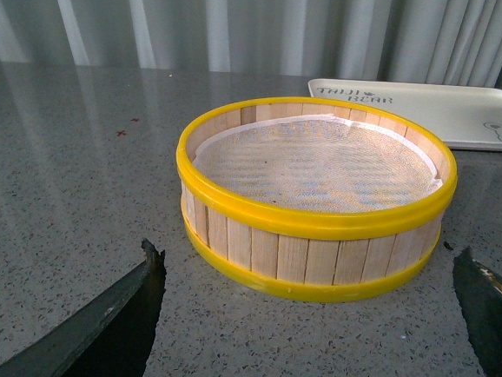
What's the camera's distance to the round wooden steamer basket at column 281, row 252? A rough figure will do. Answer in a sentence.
That's 8 inches.
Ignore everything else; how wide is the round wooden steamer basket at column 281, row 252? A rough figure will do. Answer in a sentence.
I'd put it at 7 inches.
